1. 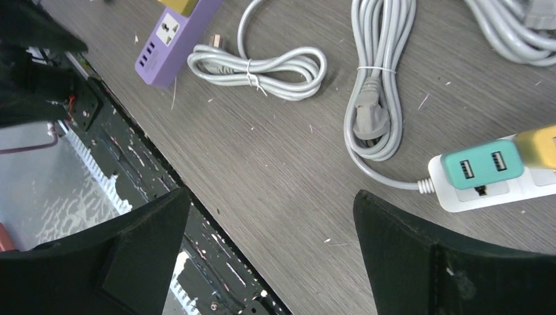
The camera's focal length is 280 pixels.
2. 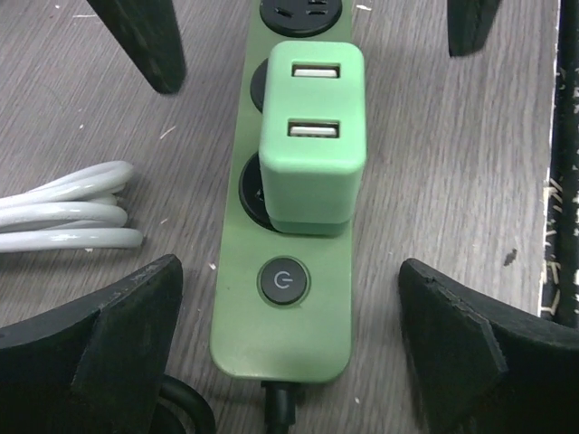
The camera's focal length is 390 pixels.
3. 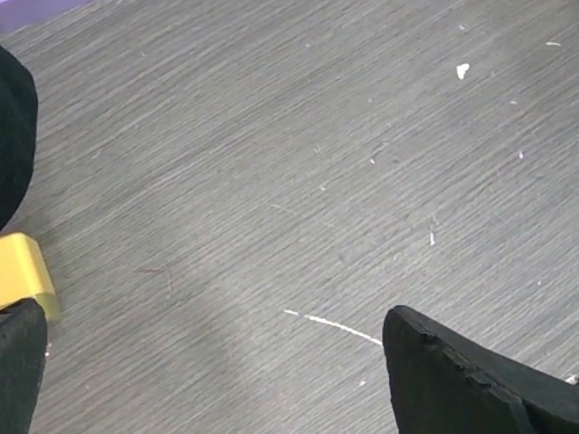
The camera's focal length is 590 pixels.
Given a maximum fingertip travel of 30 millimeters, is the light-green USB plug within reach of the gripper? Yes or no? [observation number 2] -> No
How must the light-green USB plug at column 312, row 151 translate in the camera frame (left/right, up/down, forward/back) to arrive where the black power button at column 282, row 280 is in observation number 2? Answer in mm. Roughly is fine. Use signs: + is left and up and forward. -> (8, -36, 35)
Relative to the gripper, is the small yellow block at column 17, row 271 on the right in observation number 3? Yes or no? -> No
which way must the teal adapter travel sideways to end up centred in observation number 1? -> left
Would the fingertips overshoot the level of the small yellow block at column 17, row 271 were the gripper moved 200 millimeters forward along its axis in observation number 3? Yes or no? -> Yes
